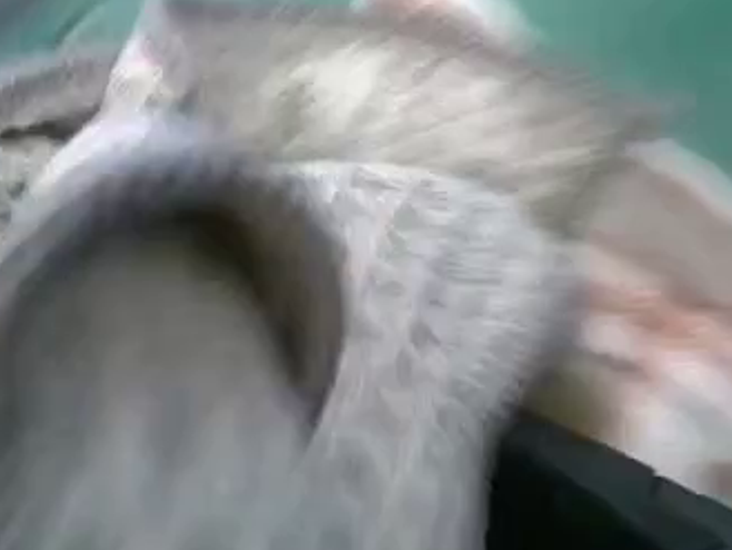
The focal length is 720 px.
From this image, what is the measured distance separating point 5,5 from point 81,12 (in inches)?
0.96

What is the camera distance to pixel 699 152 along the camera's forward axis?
0.247 metres

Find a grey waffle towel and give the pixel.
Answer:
(188, 290)

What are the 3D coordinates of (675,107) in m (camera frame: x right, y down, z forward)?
(0.095, -0.052, 0.246)

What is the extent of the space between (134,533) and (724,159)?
0.235 meters

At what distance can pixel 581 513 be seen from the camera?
0.245ft

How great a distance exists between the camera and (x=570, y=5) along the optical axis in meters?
0.240

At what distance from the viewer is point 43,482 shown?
0.063 meters

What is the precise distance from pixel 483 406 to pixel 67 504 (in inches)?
1.79

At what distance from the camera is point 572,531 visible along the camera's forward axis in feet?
0.250

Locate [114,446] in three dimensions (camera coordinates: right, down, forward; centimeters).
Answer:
(-2.4, 1.7, 6.7)

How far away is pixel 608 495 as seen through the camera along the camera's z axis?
0.242 ft

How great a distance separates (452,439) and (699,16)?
0.216 metres

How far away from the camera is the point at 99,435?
6.7cm

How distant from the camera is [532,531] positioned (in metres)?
0.083
